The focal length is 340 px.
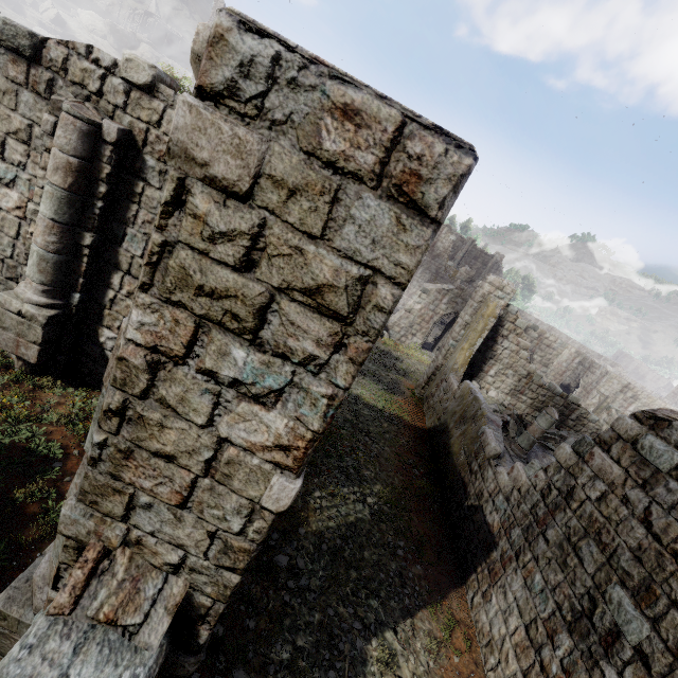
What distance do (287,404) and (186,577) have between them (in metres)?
1.66

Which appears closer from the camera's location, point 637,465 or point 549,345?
point 637,465

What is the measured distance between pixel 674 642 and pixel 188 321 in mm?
6926

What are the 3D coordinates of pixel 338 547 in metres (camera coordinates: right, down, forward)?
(-0.01, 4.58, 7.46)

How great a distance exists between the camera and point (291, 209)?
5.40 ft

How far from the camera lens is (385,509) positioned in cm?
930

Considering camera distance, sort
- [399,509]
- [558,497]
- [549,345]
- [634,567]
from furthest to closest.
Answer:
[549,345] > [399,509] > [558,497] > [634,567]

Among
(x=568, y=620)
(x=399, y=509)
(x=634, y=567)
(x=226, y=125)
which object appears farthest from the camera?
(x=399, y=509)

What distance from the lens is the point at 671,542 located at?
4875 millimetres

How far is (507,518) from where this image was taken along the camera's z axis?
314 inches

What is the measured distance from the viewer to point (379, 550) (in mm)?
7938

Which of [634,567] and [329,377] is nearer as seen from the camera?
[329,377]

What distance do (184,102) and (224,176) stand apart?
340mm

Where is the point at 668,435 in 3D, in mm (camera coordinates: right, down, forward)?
(5548, 1630, 5699)

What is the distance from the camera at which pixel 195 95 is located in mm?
1531

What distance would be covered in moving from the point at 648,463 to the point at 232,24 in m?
7.93

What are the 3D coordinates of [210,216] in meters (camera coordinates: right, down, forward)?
(-0.64, -0.61, 1.69)

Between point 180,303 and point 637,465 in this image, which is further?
point 637,465

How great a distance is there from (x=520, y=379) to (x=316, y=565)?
49.8 ft

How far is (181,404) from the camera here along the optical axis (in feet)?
6.67

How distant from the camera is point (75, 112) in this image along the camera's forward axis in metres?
5.71

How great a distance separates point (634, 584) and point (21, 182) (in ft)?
41.8

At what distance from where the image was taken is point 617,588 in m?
5.20
